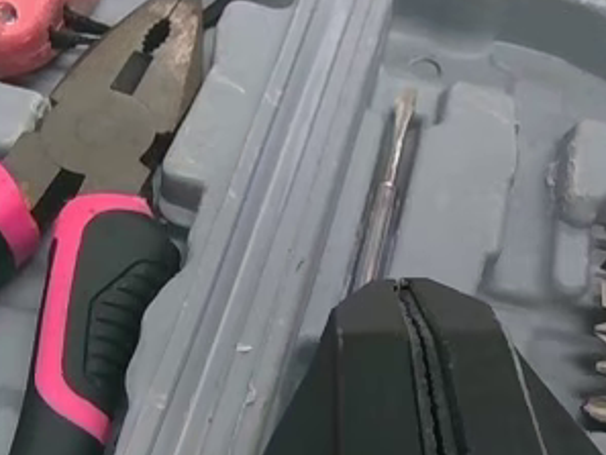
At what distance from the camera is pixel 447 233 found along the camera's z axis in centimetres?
14.8

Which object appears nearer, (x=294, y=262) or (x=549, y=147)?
(x=294, y=262)

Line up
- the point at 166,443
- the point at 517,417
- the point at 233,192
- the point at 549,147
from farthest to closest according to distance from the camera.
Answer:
the point at 549,147, the point at 233,192, the point at 166,443, the point at 517,417

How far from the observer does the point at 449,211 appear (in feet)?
0.497

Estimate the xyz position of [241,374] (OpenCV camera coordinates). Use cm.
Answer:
(-0.9, 2.3, 12.4)

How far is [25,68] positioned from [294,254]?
74 millimetres

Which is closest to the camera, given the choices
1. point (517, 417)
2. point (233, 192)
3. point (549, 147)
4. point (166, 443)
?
point (517, 417)

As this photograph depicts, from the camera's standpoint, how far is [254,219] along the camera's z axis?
14.3 cm

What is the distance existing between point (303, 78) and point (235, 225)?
1.52 inches

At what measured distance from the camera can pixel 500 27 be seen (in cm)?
19.1

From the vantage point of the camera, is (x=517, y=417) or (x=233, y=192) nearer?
(x=517, y=417)

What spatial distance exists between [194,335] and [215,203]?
28 millimetres

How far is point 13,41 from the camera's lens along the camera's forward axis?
166 millimetres

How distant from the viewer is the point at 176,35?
6.75 inches

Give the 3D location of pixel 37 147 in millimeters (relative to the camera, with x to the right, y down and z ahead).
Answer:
(-49, -15, 151)

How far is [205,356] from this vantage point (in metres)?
0.127

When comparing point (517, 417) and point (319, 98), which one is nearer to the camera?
point (517, 417)

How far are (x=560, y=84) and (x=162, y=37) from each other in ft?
0.294

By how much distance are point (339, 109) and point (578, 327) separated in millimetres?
61

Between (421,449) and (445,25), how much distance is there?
0.476ft

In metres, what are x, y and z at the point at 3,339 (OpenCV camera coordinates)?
(-0.050, 0.019, 0.135)

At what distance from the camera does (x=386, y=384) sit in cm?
7.0

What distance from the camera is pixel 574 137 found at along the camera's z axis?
0.166 meters
